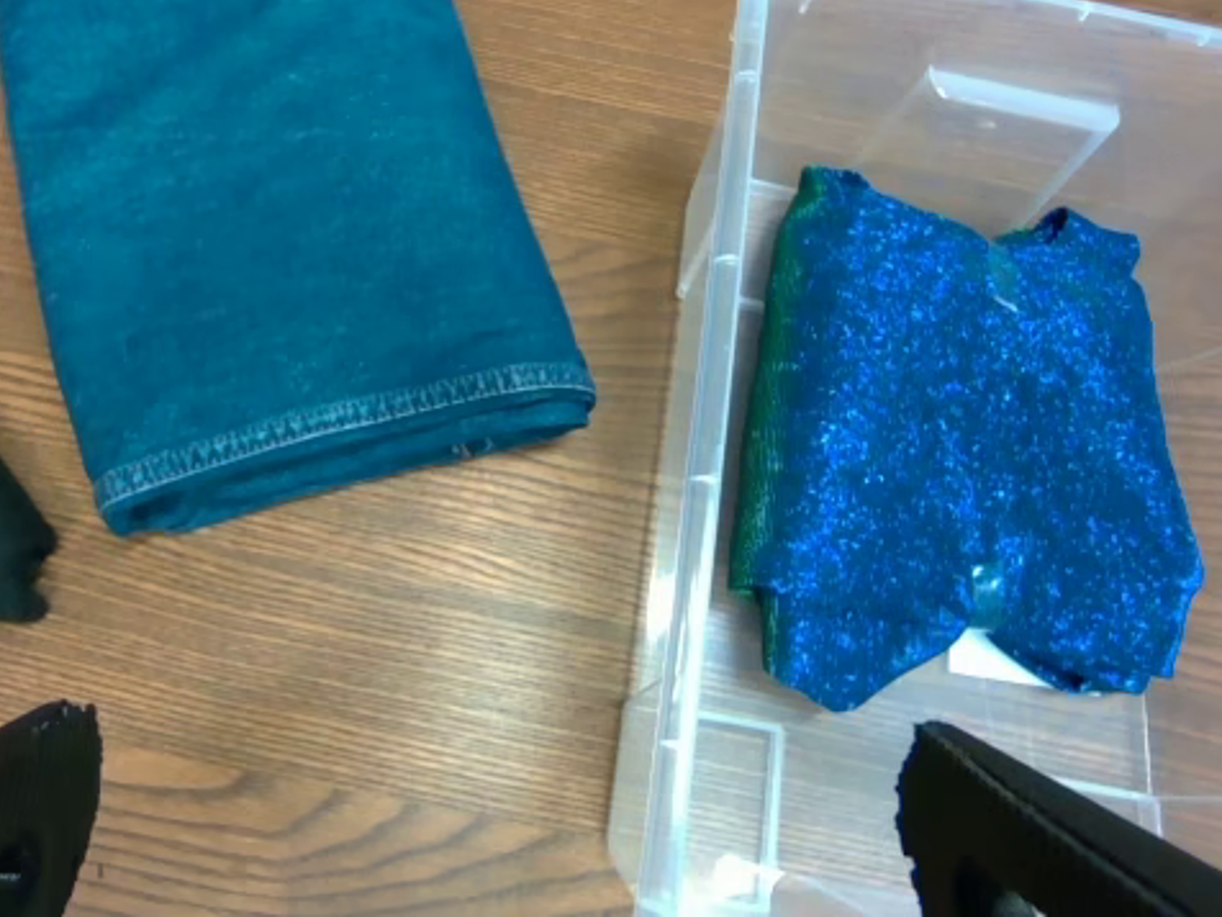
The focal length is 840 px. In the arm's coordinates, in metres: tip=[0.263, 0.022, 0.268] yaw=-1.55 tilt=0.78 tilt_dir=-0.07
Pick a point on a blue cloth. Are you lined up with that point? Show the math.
Blue cloth: pixel (314, 342)
Going straight down, the gripper lands at: (430, 737)
Error right in the image ~ -0.054 m
Error up in the image ~ 0.153 m
Image right, in the arm's axes = (cos(yaw), sin(yaw)) = (cos(-1.55), sin(-1.55)) = (0.021, -1.000)
Image up, in the arm's axes = (-sin(yaw), cos(yaw)) = (1.000, 0.021)
Move = error right * image right + error up * image up = -0.054 * (0.021, -1.000) + 0.153 * (1.000, 0.021) = (0.152, 0.057) m
New position = tip + move = (0.263, 0.022) + (0.152, 0.057) = (0.415, 0.079) m
Distance to move = sqrt(0.152**2 + 0.057**2) = 0.162 m
Lined up (within 0.02 m)? 0.162 >= 0.02, so no
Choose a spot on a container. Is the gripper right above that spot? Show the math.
Container: pixel (1015, 104)
Going straight down, the gripper lands at: (430, 737)
Error right in the image ~ 0.248 m
Error up in the image ~ 0.269 m
Image right, in the arm's axes = (cos(yaw), sin(yaw)) = (cos(-1.55), sin(-1.55)) = (0.021, -1.000)
Image up, in the arm's axes = (-sin(yaw), cos(yaw)) = (1.000, 0.021)
Move = error right * image right + error up * image up = 0.248 * (0.021, -1.000) + 0.269 * (1.000, 0.021) = (0.274, -0.242) m
New position = tip + move = (0.263, 0.022) + (0.274, -0.242) = (0.537, -0.220) m
Distance to move = sqrt(0.274**2 + (-0.242)**2) = 0.366 m
Lined up (within 0.02 m)? 0.366 >= 0.02, so no
